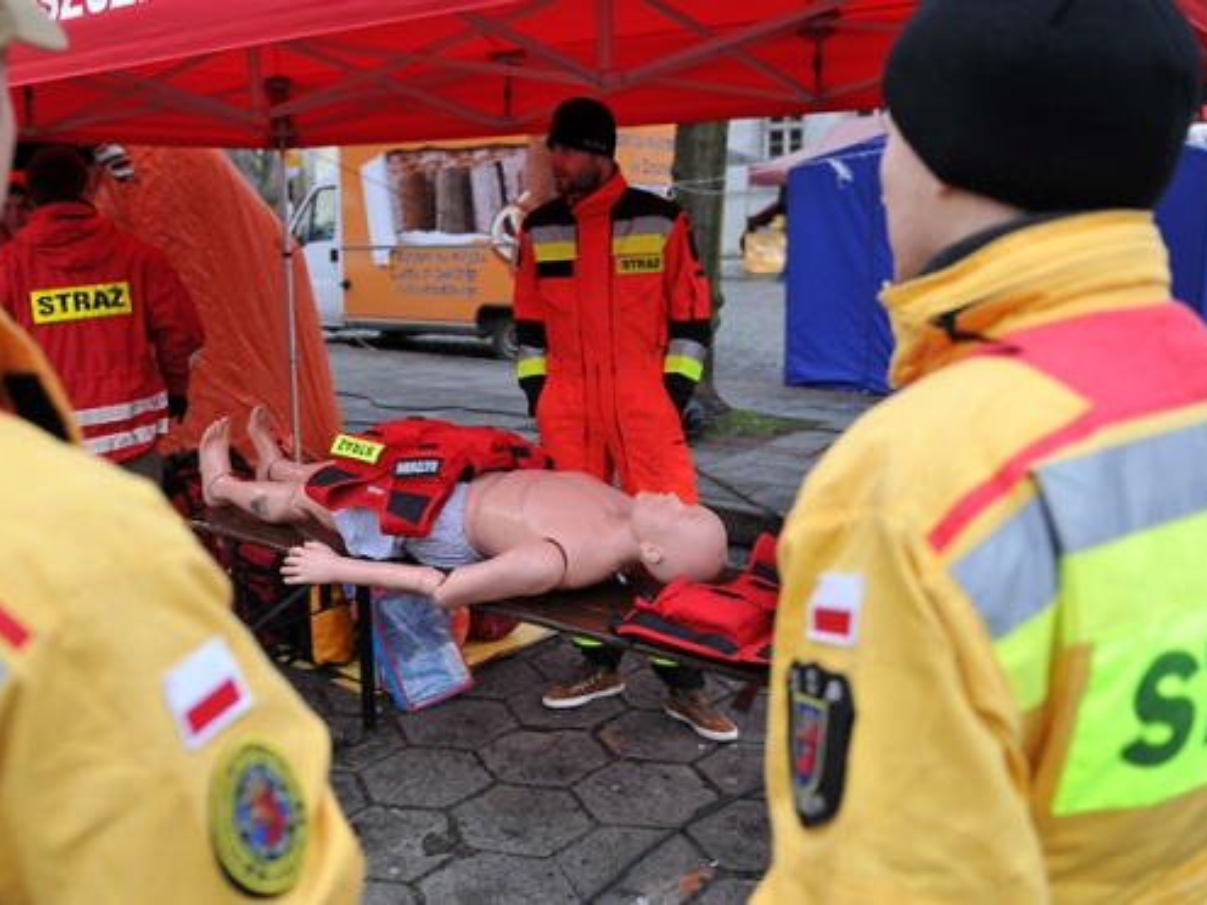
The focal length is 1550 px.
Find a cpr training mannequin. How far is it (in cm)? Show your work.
Position in the image: (492, 526)
Edge pixels: (205, 497), (726, 551)
Apparent size = √((726 - 205)² + (551 - 497)²) = 524 px
True size ≈ 132.3 cm
Depth = focal length × true size / apparent size = 1550 × 132.3 / 524 = 391.3 cm
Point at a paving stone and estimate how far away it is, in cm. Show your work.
Position in the image: (643, 794)
Edge pixels: (577, 794), (714, 794)
Apparent size = 714 - 577 = 137 px
True size ≈ 35.6 cm
Depth = focal length × true size / apparent size = 1550 × 35.6 / 137 = 402.8 cm
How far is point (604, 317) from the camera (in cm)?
476.1
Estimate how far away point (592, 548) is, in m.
3.862
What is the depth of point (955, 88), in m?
2.034
